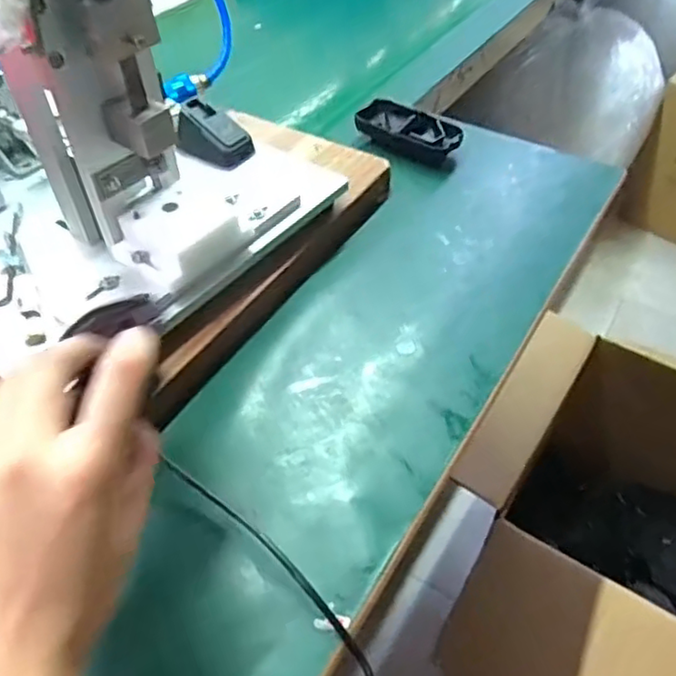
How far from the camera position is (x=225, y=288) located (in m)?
0.460

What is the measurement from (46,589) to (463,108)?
1356mm

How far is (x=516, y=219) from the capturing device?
0.579m

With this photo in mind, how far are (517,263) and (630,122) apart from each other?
3.418 feet

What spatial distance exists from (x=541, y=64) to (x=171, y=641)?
1335mm

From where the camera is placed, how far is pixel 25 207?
0.517m

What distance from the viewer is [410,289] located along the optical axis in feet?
1.734

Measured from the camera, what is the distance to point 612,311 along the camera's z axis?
1.605 metres

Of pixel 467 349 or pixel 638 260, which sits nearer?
pixel 467 349

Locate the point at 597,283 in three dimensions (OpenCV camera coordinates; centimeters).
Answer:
(66.7, -14.1, 162.8)

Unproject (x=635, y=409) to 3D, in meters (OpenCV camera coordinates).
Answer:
(0.450, 0.108, 0.957)

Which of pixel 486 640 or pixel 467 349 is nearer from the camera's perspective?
pixel 467 349

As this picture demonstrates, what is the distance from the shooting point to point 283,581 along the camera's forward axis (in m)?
0.362

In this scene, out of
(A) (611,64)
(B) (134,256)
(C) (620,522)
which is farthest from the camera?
(A) (611,64)

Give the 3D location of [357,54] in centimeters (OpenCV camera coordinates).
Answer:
(4.1, -60.0, 133.6)

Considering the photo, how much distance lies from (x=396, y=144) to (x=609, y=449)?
0.616 metres

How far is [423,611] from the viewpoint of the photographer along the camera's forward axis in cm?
107.4

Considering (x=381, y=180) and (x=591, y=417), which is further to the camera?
(x=591, y=417)

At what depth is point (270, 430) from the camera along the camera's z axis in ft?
1.419

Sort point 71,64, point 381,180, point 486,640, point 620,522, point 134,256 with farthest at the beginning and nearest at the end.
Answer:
point 620,522 → point 486,640 → point 381,180 → point 134,256 → point 71,64

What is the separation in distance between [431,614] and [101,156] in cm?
93.6

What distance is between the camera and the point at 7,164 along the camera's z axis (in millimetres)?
548

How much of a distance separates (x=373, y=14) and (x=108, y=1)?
3.617ft
